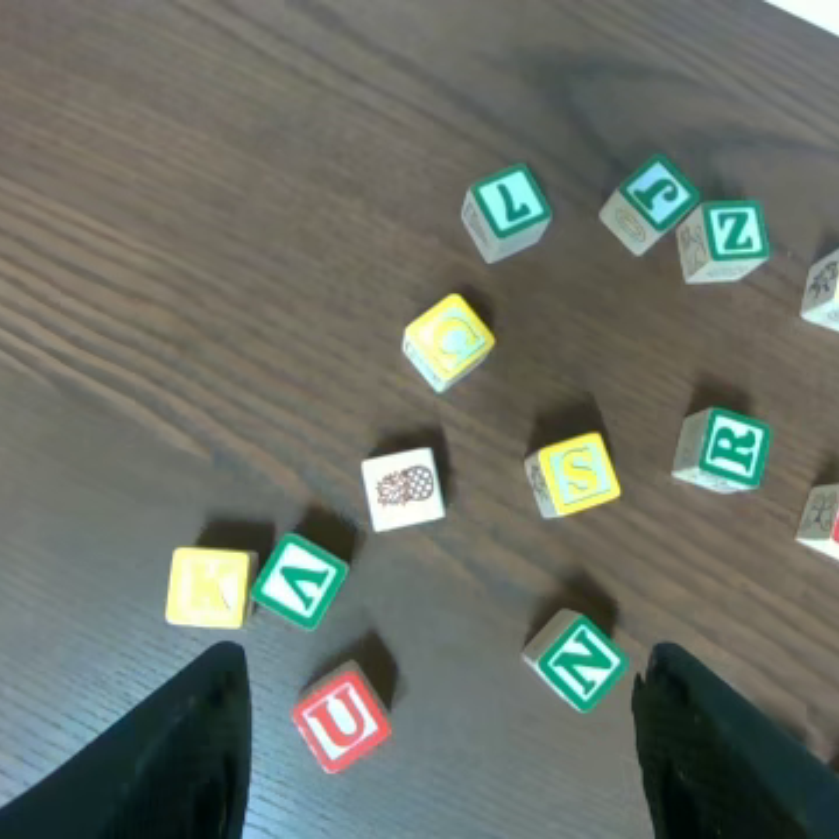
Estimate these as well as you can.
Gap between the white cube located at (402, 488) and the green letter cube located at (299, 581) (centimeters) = 1.9 cm
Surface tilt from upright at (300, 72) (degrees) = 90 deg
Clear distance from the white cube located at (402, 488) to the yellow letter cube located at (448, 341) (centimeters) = 3.1 cm
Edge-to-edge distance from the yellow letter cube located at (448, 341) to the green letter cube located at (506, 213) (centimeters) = 3.2 cm
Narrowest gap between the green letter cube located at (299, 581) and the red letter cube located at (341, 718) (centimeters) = 2.0 cm
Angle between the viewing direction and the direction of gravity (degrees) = 11 deg
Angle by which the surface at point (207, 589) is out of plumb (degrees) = 89 deg
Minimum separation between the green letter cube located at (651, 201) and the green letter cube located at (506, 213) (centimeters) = 3.4 cm
